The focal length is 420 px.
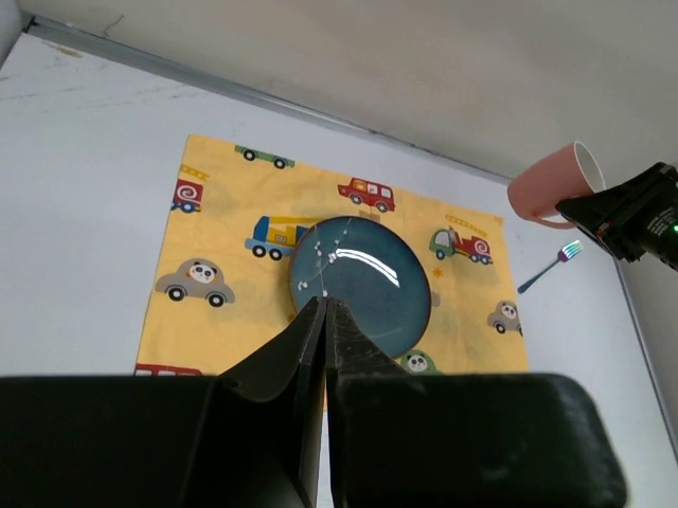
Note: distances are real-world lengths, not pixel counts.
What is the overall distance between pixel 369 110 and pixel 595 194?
38.1 centimetres

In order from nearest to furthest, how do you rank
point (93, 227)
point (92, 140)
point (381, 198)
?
point (93, 227)
point (92, 140)
point (381, 198)

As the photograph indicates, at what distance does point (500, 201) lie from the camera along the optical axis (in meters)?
0.799

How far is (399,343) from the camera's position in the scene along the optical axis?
1.816ft

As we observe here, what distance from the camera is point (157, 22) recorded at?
1.850 ft

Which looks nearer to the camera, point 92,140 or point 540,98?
point 92,140

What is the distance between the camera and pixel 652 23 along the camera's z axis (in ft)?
1.868

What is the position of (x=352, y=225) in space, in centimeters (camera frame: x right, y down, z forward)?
(1.5, -5.0, 60.5)

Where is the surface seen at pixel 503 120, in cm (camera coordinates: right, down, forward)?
(28.4, -24.6, 72.5)

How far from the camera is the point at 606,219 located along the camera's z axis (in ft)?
1.497

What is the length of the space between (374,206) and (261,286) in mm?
236

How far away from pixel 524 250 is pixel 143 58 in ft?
2.330

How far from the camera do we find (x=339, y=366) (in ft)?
0.276

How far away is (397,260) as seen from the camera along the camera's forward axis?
617 millimetres

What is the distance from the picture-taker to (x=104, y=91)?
0.561m

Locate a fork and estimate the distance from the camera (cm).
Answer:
[551,266], 77.8 cm

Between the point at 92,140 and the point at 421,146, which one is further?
the point at 421,146

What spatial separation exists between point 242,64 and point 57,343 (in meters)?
0.455
